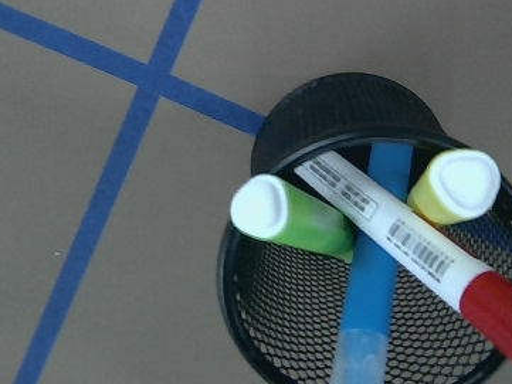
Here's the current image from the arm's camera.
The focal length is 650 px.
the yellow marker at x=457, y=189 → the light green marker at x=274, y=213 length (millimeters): 45
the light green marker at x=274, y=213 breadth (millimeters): 14
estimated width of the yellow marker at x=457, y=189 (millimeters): 18
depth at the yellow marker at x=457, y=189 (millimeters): 158
